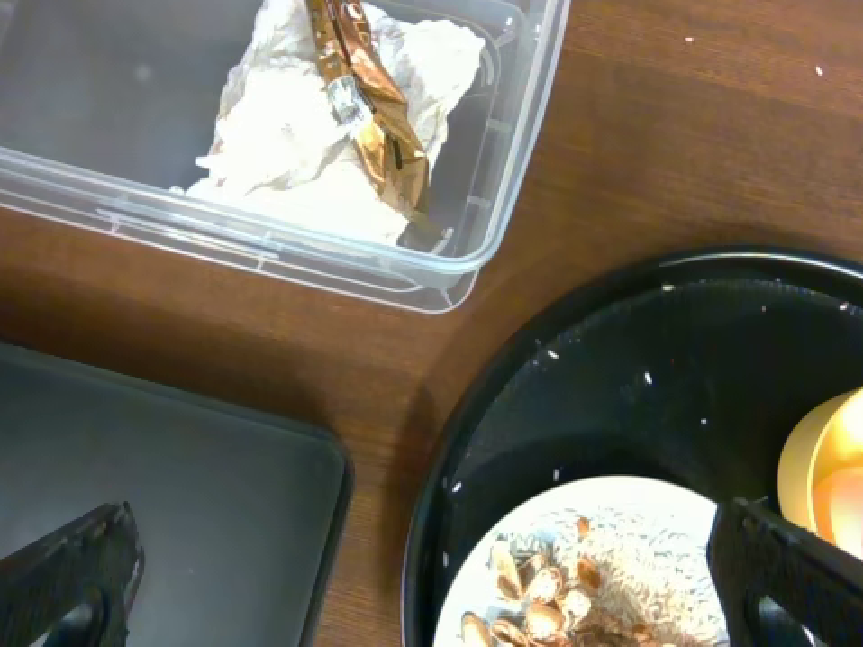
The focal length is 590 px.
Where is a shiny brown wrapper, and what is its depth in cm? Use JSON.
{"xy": [366, 98], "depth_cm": 29.7}
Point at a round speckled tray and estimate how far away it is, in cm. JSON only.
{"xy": [658, 379], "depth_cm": 31.9}
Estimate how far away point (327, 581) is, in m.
0.30
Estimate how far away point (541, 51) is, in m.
0.30
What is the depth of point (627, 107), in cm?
34.4
